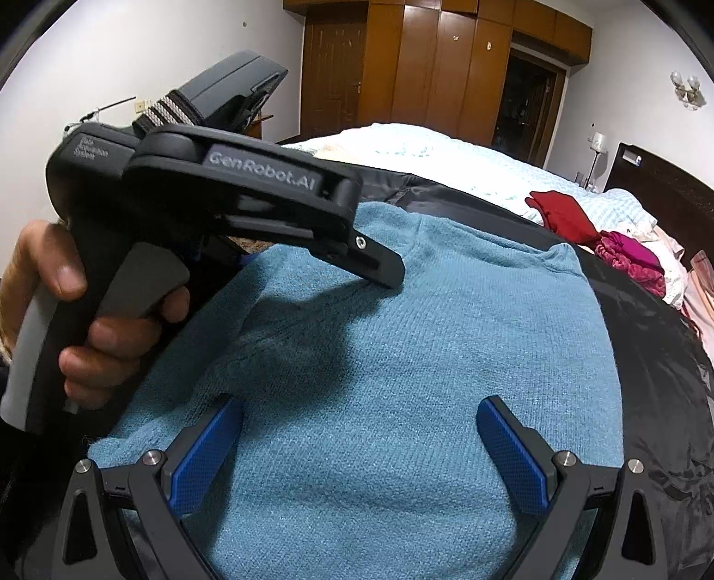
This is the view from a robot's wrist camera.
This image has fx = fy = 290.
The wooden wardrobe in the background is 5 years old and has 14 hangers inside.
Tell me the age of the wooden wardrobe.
5 years
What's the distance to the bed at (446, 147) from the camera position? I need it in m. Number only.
1.366
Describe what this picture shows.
A hand holds a black gripper device over a blue knitted item on a dark surface, with another gripper's fingers at the bottom edge and a bedroom with a bed and wooden cabinets behind.
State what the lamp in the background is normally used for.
Giving light
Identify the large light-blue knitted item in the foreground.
It is a piece of knitted fabric, possibly a garment.
